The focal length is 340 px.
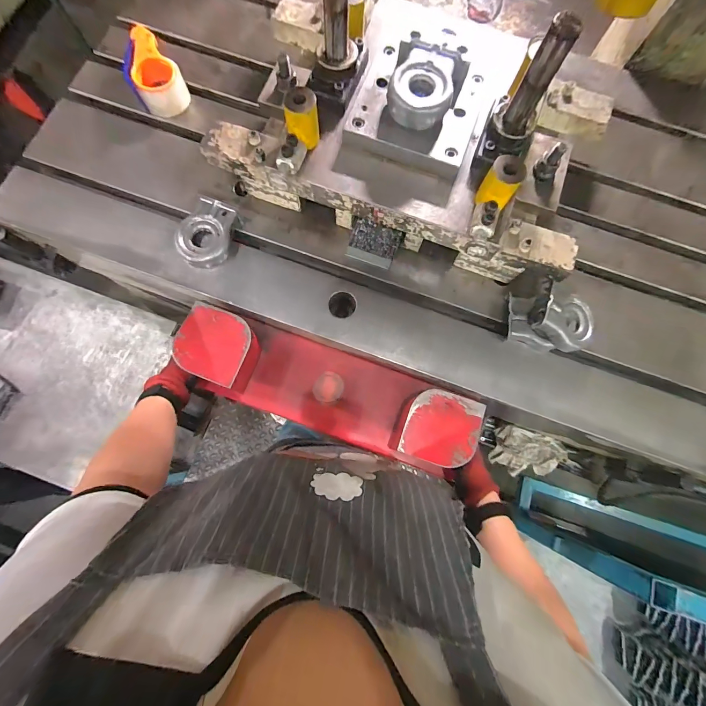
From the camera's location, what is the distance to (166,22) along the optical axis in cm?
82.9

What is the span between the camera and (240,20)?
2.519 ft

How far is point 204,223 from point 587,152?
0.798 metres

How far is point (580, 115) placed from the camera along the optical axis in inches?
24.86

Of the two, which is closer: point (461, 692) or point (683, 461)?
point (461, 692)

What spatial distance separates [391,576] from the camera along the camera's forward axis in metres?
0.226

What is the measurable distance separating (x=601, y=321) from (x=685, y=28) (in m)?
0.609

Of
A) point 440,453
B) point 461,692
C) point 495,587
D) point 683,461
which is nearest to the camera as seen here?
point 461,692

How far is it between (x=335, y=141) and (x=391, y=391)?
1.476 ft

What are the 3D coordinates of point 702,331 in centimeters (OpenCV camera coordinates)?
(64.0, -4.0, 61.6)

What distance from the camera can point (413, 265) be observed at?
2.089 feet

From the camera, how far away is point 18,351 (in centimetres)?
98.1

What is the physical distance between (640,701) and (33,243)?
1.728 m

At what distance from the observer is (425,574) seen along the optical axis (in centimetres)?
22.7

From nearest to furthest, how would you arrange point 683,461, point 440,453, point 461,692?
point 461,692 < point 440,453 < point 683,461

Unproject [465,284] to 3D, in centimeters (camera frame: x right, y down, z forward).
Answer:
(21.3, -12.9, 63.5)

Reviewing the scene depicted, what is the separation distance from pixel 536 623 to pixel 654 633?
3.371ft

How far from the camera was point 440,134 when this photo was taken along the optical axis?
561 mm

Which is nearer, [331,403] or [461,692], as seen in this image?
[461,692]

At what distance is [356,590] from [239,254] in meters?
0.587

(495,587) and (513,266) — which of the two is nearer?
(495,587)

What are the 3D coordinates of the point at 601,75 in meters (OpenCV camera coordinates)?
(0.575, -0.642, 0.780)

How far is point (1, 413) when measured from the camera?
35.84 inches
